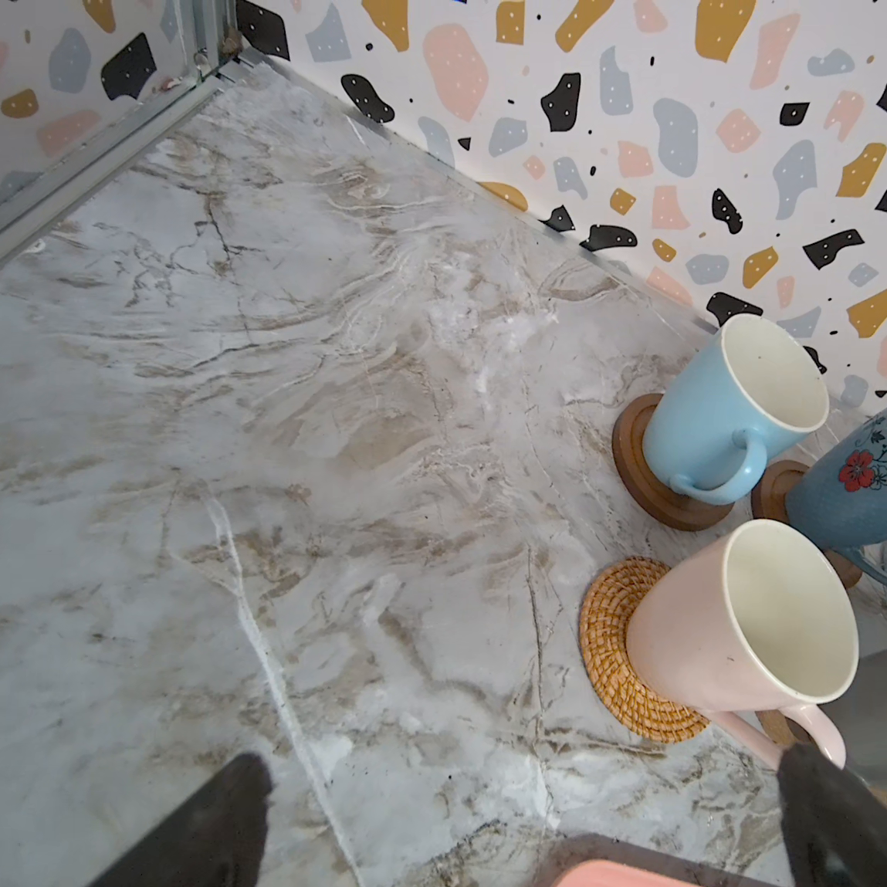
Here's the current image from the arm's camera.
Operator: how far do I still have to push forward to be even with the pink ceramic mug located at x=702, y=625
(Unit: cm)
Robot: Roughly 12.5cm ahead of the tips.
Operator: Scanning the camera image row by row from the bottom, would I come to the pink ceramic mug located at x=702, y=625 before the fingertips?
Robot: No.
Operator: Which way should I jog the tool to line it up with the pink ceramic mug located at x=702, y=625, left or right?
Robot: The answer is right.
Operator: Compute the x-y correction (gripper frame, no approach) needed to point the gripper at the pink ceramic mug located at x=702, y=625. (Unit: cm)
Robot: It's 8.4cm right and 7.7cm down.
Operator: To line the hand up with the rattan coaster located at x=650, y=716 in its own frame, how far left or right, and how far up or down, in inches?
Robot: The gripper should go 3.0in right and 6.5in down.
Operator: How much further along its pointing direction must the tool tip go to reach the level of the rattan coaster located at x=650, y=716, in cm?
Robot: 15.2cm in the pointing direction.
